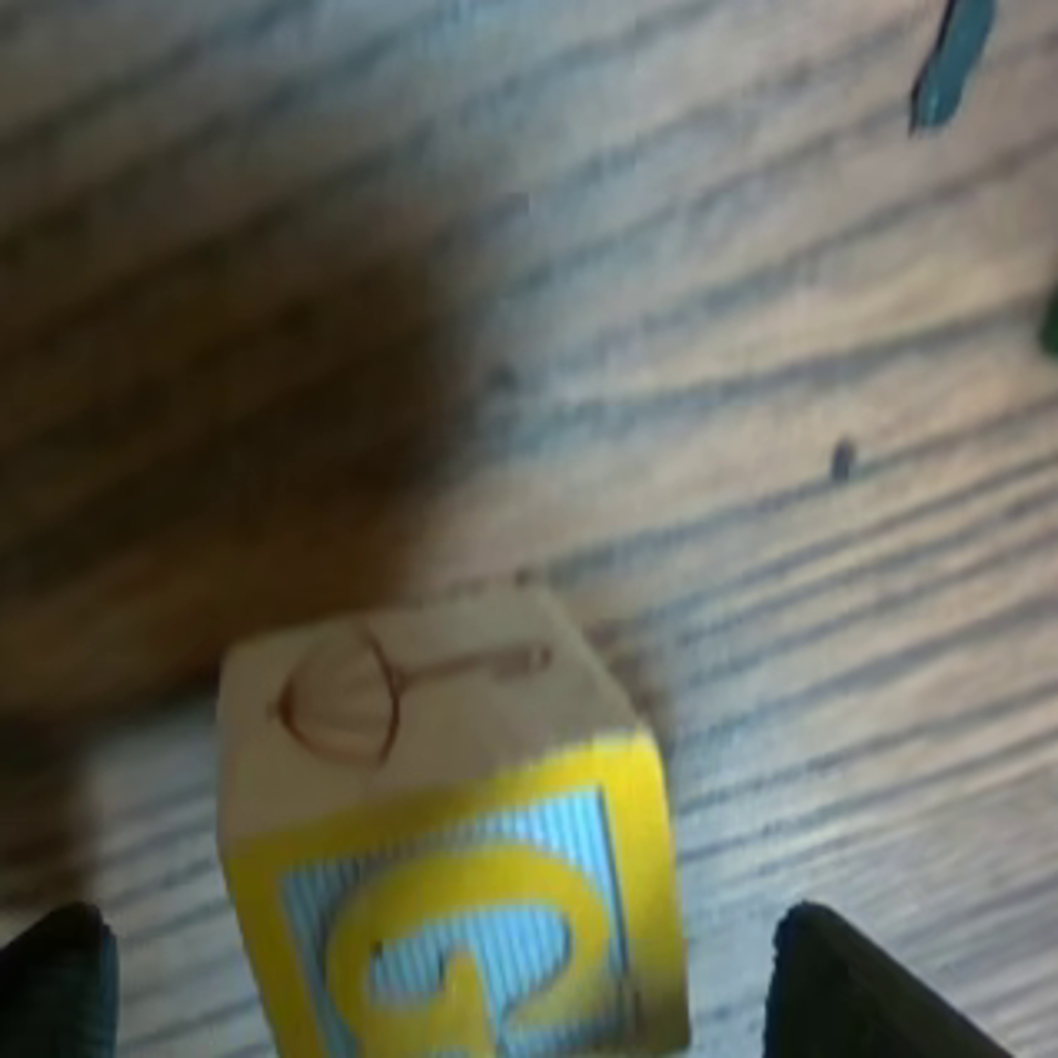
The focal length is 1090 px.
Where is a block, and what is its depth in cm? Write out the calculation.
Position in the image: (447, 840)
Endpoints: (236, 909), (665, 816)
Span in the image = √((665 - 236)² + (909 - 816)²) = 439 px
Actual span ≈ 2.9 cm
Depth = focal length · actual span / span in the image = 1090 · 2.9 / 439 = 7.2 cm
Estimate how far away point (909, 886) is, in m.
0.117
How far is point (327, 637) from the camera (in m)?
0.093
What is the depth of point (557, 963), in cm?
7.5
